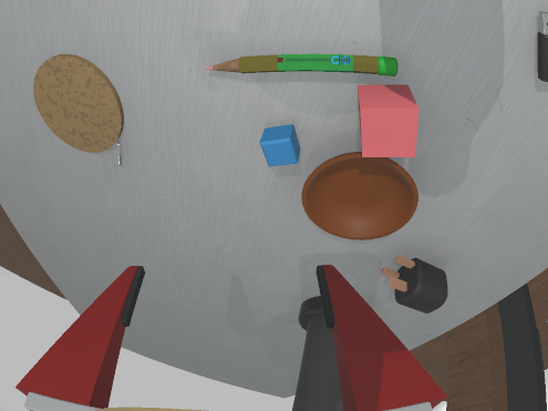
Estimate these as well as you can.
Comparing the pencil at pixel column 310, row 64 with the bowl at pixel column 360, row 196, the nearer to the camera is the pencil.
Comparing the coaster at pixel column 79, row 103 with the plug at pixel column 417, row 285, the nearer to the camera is the coaster.
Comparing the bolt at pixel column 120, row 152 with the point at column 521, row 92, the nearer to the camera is the point at column 521, row 92.
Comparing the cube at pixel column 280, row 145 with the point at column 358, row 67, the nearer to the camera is the point at column 358, row 67.
